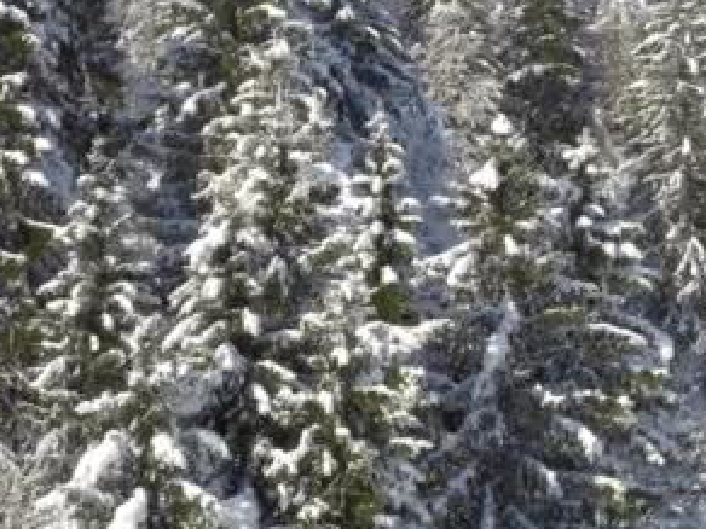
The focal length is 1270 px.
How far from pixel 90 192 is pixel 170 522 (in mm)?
4751

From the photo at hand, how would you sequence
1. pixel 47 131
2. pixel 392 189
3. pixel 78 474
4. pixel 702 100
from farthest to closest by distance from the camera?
1. pixel 702 100
2. pixel 47 131
3. pixel 392 189
4. pixel 78 474

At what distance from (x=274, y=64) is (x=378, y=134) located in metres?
2.43

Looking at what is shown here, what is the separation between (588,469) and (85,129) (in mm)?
13531

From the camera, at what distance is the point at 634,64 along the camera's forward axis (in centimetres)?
4596

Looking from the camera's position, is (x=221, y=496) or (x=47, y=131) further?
(x=47, y=131)

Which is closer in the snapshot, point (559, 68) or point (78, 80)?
point (78, 80)

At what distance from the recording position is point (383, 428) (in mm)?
18319

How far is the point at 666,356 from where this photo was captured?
22563 mm

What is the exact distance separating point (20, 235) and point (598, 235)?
1126 centimetres

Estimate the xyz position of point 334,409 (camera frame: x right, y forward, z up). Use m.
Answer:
(-0.25, 17.81, -2.02)

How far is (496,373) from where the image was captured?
69.3ft

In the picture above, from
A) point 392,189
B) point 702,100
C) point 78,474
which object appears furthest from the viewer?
point 702,100

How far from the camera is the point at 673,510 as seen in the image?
2566cm

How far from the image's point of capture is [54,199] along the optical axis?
25.3m

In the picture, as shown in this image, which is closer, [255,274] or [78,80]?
[255,274]

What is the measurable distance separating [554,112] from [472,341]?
62.5 feet

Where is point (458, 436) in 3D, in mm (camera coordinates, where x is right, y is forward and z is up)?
(1742, 20984, -2839)

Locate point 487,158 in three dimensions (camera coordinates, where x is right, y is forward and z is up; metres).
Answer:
(2.38, 22.43, 1.89)

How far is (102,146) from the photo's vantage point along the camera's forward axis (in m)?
27.0

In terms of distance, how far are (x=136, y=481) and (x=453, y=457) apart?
6407 millimetres

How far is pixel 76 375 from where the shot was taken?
17766 millimetres

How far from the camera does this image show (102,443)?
53.5ft
